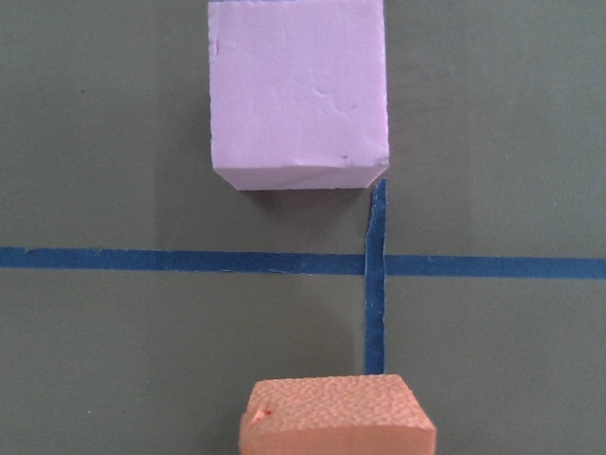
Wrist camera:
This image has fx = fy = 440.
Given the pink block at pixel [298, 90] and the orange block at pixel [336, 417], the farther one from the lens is the pink block.
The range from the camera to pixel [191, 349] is 210 mm.
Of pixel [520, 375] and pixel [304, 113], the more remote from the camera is pixel [520, 375].
